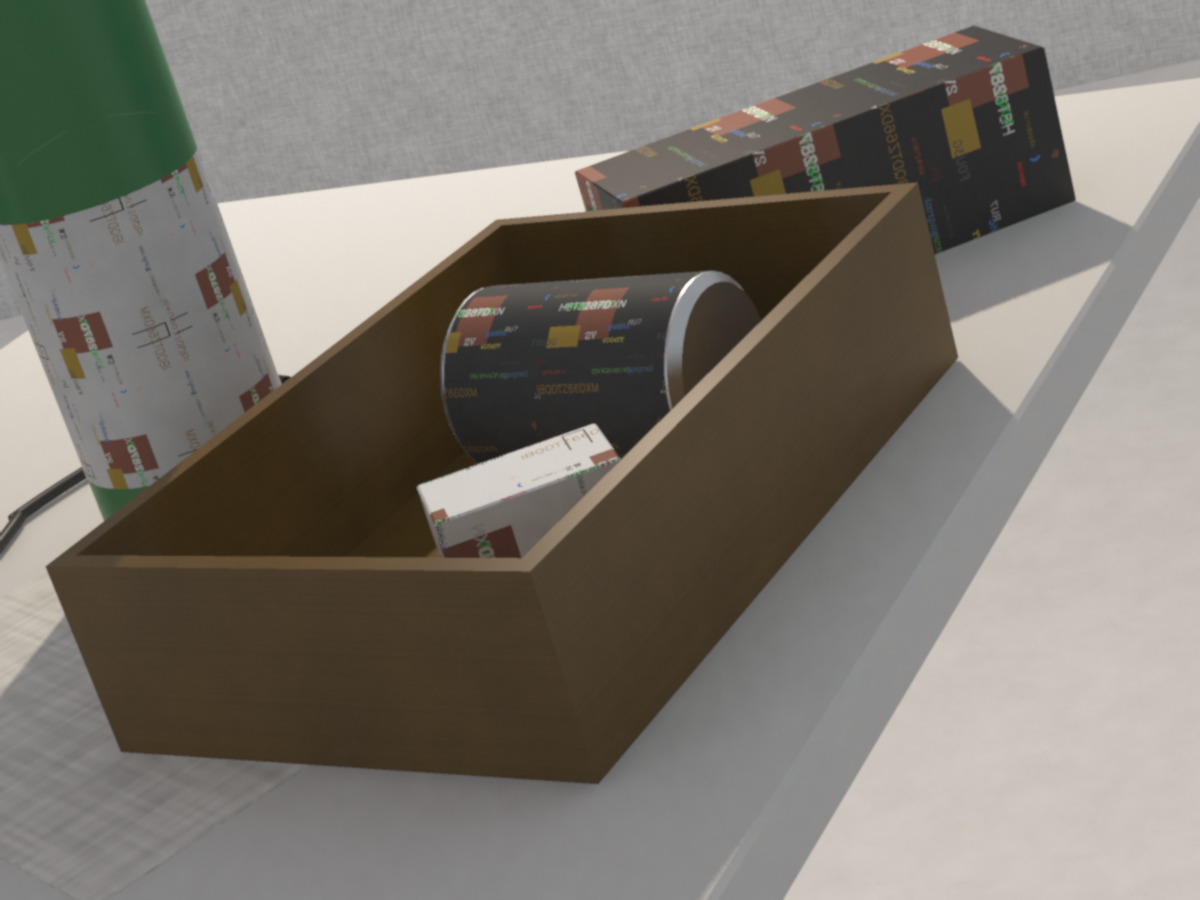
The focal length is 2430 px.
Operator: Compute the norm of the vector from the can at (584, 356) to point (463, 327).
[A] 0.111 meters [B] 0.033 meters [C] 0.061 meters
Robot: [C] 0.061 meters
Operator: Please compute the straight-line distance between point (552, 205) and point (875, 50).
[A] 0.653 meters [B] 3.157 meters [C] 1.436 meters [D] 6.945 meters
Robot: [B] 3.157 meters
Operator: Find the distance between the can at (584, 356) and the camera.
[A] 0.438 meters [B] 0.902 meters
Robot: [B] 0.902 meters
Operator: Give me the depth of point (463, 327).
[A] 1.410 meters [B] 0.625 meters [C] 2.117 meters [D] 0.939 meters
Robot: [D] 0.939 meters
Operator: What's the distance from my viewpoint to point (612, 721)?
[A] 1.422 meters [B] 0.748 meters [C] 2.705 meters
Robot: [B] 0.748 meters
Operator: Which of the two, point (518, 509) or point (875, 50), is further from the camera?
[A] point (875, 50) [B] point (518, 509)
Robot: [A] point (875, 50)
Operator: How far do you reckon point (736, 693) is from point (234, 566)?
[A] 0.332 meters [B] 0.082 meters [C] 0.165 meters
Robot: [C] 0.165 meters
